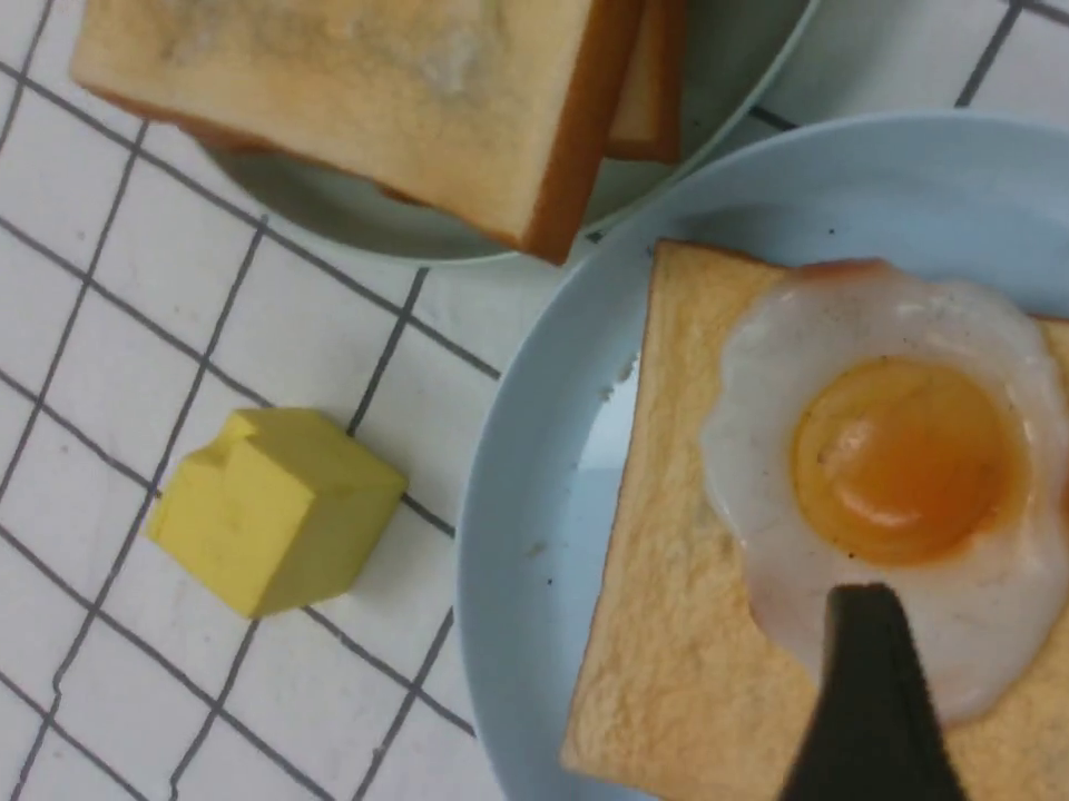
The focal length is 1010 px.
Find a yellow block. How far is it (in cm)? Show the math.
Pixel: (280, 502)
Endpoints: (214, 591), (338, 428)
Apparent size = √((338 − 214)² + (591 − 428)²) = 205 px
Physical size ≈ 4.7 cm
Depth = focal length × physical size ÷ apparent size = 1010 × 4.7 ÷ 205 = 23.2 cm
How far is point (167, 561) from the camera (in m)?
0.284
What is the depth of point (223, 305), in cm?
27.4
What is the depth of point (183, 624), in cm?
28.3
